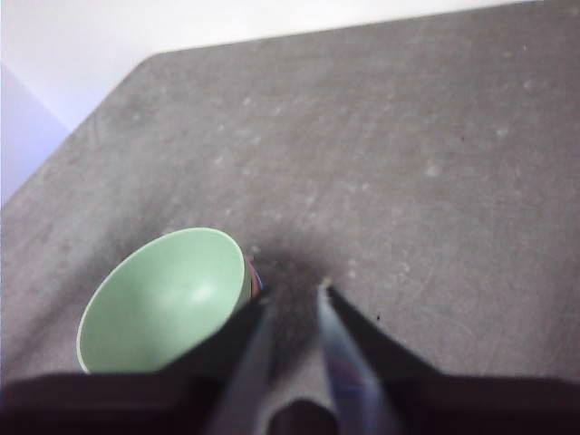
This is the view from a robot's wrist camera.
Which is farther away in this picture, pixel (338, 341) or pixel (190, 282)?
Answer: pixel (190, 282)
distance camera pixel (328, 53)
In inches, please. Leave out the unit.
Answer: 27.6
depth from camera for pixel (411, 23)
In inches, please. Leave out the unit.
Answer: 26.3
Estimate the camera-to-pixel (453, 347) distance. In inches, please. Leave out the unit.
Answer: 13.3
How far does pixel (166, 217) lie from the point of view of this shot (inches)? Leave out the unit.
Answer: 22.9
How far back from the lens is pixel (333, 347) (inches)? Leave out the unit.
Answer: 4.6
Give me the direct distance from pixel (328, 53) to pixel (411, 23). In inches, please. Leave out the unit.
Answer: 5.6
